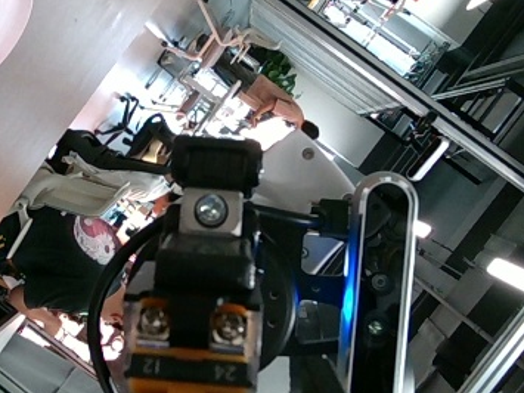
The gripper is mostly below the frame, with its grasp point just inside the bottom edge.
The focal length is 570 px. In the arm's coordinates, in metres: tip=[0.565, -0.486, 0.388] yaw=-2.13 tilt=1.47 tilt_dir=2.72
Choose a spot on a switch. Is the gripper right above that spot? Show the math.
Switch: pixel (192, 389)
Going straight down, the gripper lands: left of the picture
Offset right in the picture ≈ 0.008 m
Offset up in the picture ≈ 0.015 m
Picture right, in the arm's axes = (cos(yaw), sin(yaw)) = (cos(-2.13), sin(-2.13)) = (-0.531, -0.848)
Picture up, in the arm's axes = (-sin(yaw), cos(yaw)) = (0.848, -0.531)
Move = offset right × picture right + offset up × picture up = 0.008 × (-0.531, -0.848) + 0.015 × (0.848, -0.531) = (0.008, -0.015) m
Goal = tip + move = (0.565, -0.486) + (0.008, -0.015) = (0.573, -0.501) m
Distance to move = √(0.008² + (-0.015)²) = 0.017 m
Lined up (within 0.02 m)? 0.017 < 0.02, so yes
